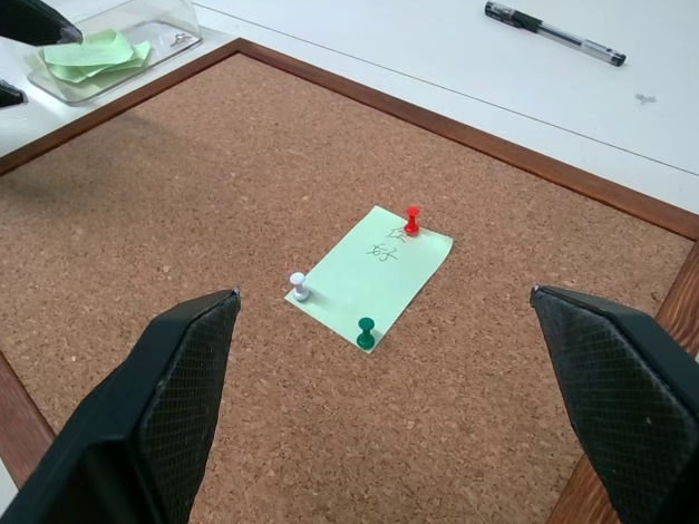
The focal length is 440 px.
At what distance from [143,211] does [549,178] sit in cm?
24.0

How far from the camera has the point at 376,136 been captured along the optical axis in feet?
0.950

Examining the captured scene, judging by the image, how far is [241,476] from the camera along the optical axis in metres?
0.162

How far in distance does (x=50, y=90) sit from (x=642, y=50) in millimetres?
503

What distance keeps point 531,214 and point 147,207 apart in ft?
0.724

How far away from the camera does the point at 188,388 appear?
72mm

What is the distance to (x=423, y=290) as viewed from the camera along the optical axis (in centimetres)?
21.0

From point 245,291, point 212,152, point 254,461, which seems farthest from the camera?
point 212,152

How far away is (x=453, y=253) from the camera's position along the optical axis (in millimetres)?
224

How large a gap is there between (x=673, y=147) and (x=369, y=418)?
267 millimetres

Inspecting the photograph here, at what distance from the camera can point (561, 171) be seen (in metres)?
0.258

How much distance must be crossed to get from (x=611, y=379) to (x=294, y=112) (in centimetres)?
28.6

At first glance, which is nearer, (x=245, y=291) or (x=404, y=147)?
(x=245, y=291)

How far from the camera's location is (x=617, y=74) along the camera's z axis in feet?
1.127

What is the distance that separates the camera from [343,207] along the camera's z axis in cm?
24.9

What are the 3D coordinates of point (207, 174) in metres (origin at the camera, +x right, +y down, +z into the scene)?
(-0.090, -0.055, 0.275)

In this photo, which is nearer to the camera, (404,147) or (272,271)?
(272,271)

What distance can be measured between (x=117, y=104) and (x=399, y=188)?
239 mm

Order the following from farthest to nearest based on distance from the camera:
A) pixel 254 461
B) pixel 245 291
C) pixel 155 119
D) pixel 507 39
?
pixel 507 39 → pixel 155 119 → pixel 245 291 → pixel 254 461

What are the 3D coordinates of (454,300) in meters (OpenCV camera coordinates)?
(0.049, 0.018, 0.206)

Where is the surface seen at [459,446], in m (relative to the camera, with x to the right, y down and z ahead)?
(0.041, 0.069, 0.164)

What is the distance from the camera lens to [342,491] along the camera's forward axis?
0.156 meters

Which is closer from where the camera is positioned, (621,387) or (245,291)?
(621,387)
